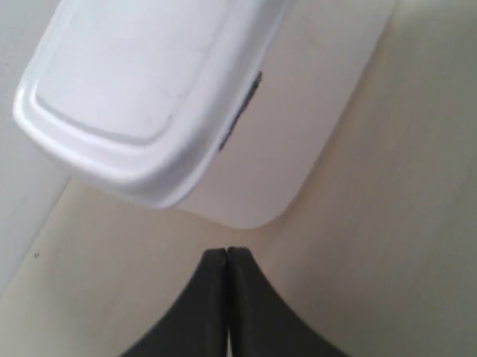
[request] What's the planar correction from the current tool axis to the container at 144,87 (inches)?
[reply] 1.1 to the left, then 2.1 up
[request] What is the projected distance from the fingertips to the container at 144,87 along the approach direction (inches)? Number only.
[reply] 1.1
